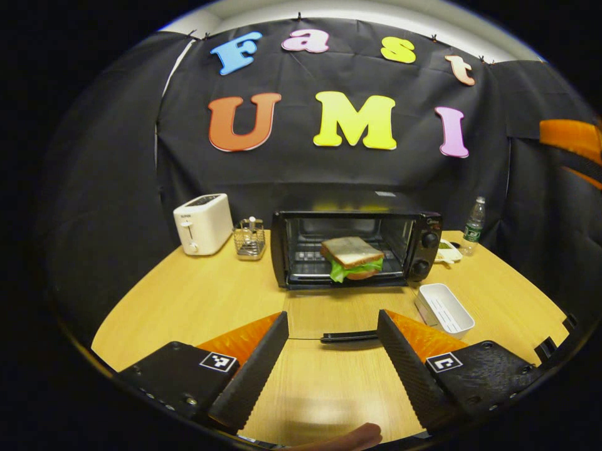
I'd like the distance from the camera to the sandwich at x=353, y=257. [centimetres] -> 37.2 centimeters.
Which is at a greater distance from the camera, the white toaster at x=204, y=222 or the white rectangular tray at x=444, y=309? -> The white toaster.
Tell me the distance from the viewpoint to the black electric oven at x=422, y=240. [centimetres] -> 32.1 centimeters.
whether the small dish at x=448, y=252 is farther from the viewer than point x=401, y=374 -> Yes.
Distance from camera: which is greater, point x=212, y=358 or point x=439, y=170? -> Point x=439, y=170.
